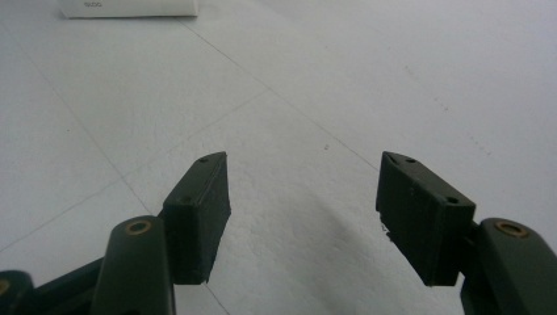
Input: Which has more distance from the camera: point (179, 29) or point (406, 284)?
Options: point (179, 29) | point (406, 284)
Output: point (179, 29)
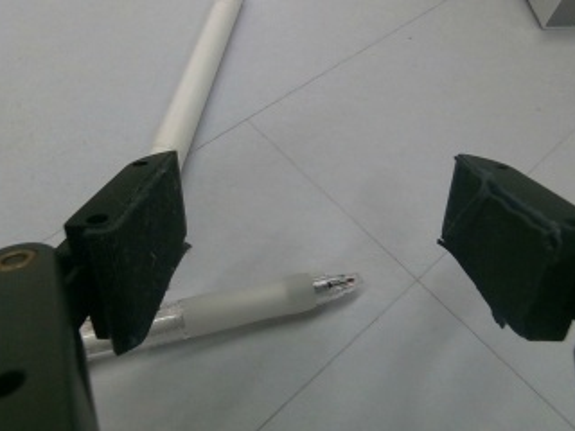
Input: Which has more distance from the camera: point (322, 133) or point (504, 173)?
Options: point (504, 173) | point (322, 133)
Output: point (322, 133)
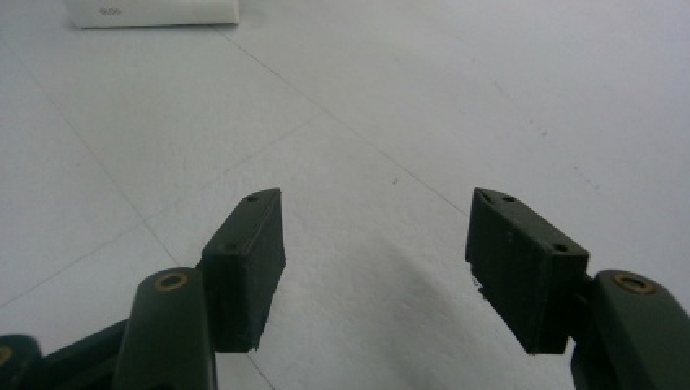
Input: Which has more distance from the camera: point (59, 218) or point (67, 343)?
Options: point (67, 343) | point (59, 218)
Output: point (59, 218)
